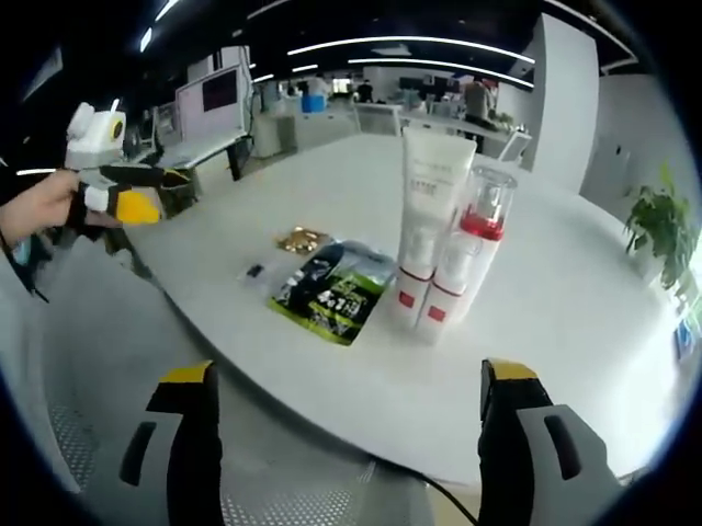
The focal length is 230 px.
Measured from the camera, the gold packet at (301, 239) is 14.6 in away.
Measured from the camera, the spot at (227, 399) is 7.4 in away.
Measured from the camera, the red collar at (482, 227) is 6.3 in away.
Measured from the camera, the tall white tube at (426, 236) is 6.6 in away.
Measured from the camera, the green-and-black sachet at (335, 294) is 11.0 in away.
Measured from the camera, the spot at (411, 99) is 147.0 in away.
